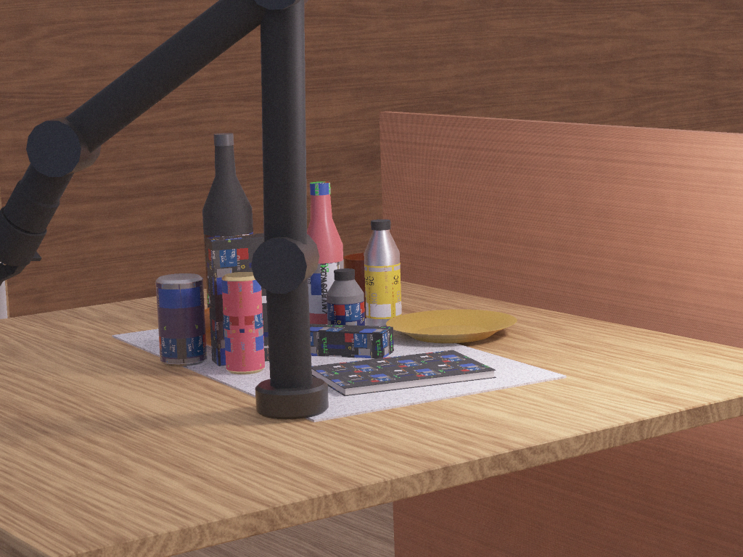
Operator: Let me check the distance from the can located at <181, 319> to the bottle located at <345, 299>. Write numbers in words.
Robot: twenty-four centimetres
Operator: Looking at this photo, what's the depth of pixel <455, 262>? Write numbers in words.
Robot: three hundred eight centimetres
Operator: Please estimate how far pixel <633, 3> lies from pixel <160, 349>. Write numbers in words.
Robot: four hundred ten centimetres
